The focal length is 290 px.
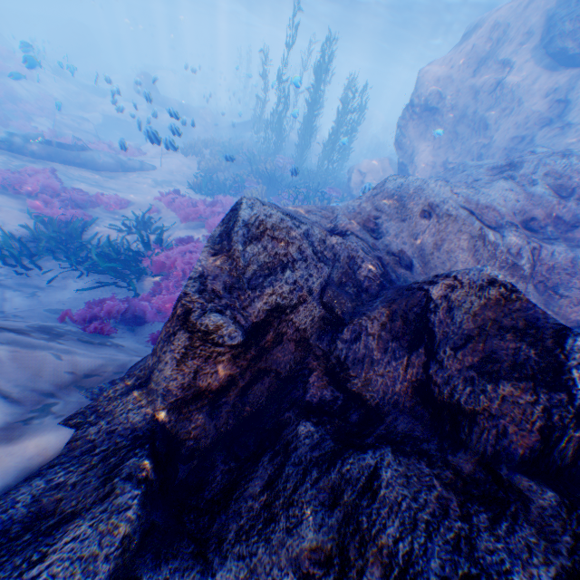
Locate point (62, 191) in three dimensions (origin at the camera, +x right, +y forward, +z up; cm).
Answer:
(-803, 1026, 348)

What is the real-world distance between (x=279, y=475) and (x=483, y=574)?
1.32m

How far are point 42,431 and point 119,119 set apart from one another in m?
29.8

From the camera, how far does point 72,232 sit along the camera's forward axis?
8500 mm

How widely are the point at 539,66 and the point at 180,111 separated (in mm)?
24993

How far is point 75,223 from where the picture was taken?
28.1ft

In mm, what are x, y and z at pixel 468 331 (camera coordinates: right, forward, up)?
(1578, 2570, -365)

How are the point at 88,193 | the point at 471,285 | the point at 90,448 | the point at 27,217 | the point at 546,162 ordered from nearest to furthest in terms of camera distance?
1. the point at 90,448
2. the point at 471,285
3. the point at 546,162
4. the point at 27,217
5. the point at 88,193

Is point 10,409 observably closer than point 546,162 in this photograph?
Yes

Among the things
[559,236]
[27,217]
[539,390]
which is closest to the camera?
[539,390]

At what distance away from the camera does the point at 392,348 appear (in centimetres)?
293

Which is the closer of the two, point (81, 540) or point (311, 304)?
point (81, 540)

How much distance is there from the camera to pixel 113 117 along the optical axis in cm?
2427

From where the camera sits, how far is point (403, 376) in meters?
2.82

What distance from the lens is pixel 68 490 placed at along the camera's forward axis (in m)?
2.00

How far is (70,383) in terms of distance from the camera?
3014 mm

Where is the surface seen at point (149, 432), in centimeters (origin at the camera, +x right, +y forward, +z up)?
(-117, 241, -119)

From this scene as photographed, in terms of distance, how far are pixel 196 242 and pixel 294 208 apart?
464 centimetres

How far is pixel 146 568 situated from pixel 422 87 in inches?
671

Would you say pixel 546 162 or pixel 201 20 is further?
pixel 201 20

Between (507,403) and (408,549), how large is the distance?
1211 mm

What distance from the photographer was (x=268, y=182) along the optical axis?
50.3 feet

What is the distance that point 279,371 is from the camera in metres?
3.25
